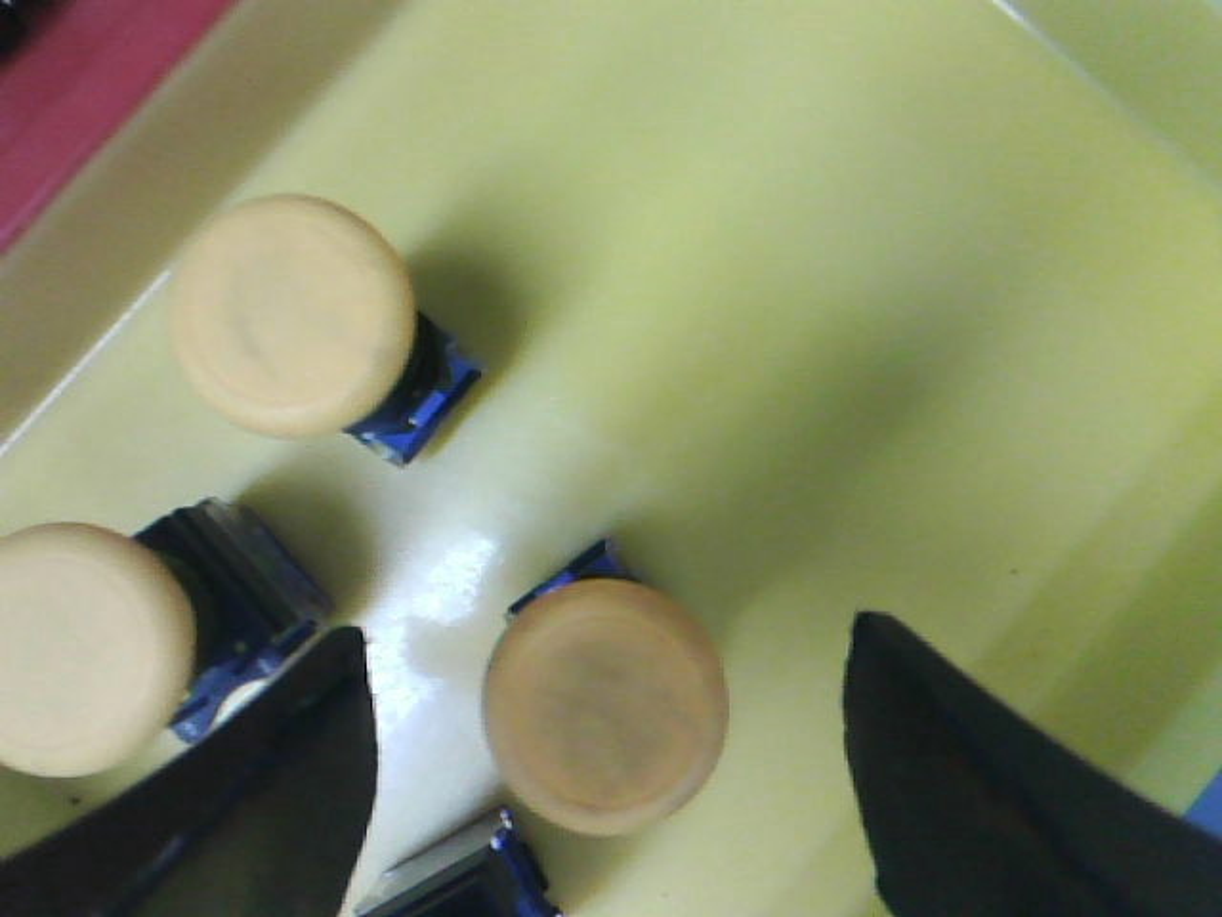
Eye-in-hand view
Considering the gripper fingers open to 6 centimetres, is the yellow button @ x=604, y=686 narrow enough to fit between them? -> Yes.
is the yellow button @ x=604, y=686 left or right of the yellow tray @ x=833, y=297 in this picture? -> Left.
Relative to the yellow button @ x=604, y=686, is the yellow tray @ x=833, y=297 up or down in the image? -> Up.
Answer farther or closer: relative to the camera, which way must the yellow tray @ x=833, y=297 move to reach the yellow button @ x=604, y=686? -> Closer.
